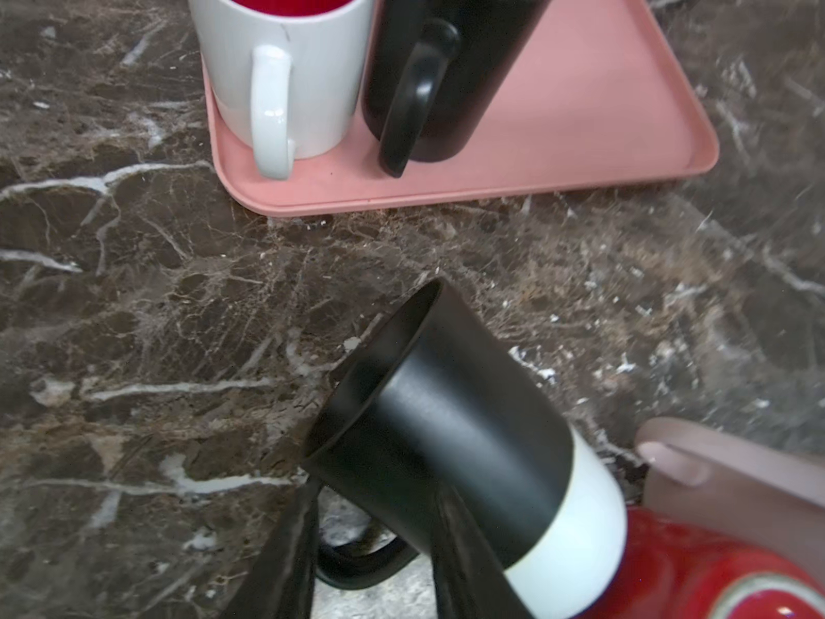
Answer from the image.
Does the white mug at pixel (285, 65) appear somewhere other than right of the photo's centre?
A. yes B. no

A.

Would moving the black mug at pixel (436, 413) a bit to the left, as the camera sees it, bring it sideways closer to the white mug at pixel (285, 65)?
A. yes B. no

A.

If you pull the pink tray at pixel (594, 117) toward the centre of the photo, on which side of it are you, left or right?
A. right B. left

B.

